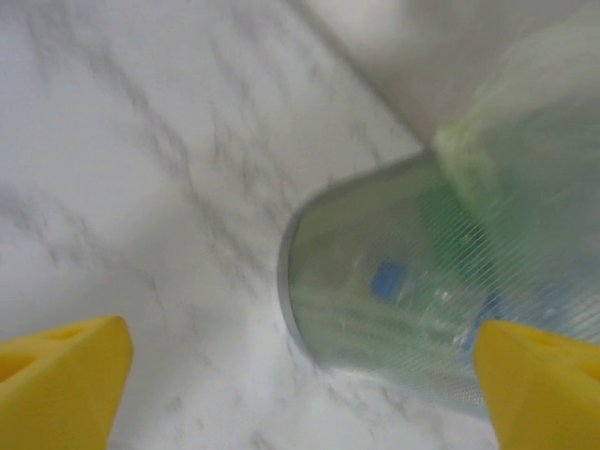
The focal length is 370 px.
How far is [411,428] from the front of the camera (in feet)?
1.514

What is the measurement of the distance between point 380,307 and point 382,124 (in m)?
0.331

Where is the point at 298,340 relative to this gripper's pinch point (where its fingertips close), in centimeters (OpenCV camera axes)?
(-0.1, 8.3, 25.8)

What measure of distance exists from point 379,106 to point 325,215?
26.2cm

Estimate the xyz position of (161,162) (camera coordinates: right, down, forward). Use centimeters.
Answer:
(-11.1, -4.9, 29.7)

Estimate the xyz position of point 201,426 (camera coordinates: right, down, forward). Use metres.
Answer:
(-0.077, 0.160, 0.287)

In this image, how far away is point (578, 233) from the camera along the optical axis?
16.0 centimetres

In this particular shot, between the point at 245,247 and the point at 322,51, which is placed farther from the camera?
the point at 322,51

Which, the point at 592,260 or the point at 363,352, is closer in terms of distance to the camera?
the point at 592,260

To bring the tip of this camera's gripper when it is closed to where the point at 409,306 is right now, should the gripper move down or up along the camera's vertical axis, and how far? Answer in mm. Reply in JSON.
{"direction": "down", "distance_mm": 25}

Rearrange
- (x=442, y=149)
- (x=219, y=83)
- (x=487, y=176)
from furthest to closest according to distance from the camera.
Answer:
(x=219, y=83) > (x=442, y=149) > (x=487, y=176)

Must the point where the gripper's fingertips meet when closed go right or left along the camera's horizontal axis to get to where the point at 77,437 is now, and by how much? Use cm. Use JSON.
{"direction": "left", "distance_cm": 4.7}

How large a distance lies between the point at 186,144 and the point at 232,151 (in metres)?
0.046

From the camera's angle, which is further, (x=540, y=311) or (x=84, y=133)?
(x=84, y=133)

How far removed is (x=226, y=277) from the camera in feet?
1.054

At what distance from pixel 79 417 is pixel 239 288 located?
0.254 metres

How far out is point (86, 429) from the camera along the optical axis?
78 millimetres

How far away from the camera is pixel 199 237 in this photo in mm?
310

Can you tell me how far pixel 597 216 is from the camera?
0.504 feet

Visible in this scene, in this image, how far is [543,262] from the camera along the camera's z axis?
0.568 feet

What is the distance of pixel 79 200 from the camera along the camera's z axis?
0.254m

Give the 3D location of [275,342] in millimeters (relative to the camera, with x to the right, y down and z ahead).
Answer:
(-22, 112, 345)

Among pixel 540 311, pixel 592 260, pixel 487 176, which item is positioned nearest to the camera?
pixel 592 260

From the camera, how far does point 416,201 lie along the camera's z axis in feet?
0.823

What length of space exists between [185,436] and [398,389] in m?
0.173

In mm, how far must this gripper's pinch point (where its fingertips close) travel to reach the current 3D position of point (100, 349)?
48

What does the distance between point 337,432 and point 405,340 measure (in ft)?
0.628
